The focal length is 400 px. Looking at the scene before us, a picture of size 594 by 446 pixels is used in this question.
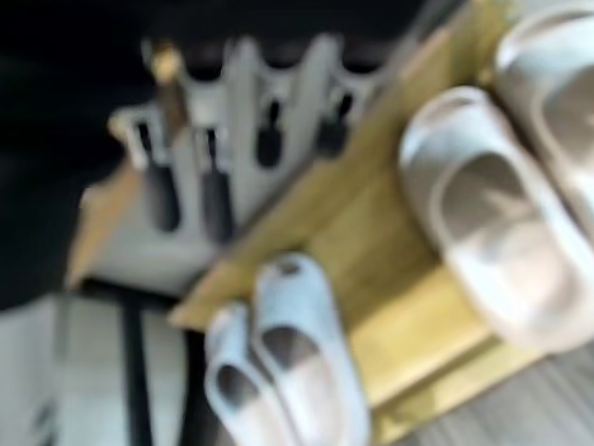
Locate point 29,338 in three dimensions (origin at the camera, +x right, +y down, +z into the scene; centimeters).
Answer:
(-7.1, 3.1, 9.9)

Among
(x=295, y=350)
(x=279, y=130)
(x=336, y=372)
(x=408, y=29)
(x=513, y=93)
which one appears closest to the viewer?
(x=408, y=29)

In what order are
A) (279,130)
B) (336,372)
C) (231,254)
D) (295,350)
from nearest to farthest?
(279,130)
(336,372)
(295,350)
(231,254)

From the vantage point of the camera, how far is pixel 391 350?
0.433 metres

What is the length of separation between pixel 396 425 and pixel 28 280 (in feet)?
1.996

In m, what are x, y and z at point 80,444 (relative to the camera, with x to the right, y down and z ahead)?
(-0.363, 0.371, 0.637)

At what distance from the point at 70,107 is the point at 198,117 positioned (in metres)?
0.070

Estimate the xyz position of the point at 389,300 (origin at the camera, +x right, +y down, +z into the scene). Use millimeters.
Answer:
(101, 86, 458)

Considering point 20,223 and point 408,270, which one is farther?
point 408,270

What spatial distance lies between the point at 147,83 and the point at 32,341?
0.079m

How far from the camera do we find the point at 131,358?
0.524 m

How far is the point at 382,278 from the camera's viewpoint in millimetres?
474

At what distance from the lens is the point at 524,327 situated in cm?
33.3

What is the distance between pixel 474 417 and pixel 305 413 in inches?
12.46

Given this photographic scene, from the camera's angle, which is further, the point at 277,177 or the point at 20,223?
the point at 277,177

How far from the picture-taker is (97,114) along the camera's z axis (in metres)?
0.064

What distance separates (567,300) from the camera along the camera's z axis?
1.044 feet

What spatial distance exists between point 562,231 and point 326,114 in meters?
0.293

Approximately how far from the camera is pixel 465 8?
423 mm

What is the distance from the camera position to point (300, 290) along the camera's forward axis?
48.9 cm

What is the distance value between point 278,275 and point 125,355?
0.784 feet

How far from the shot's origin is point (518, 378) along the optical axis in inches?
23.92

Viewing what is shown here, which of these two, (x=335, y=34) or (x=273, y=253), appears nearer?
(x=335, y=34)
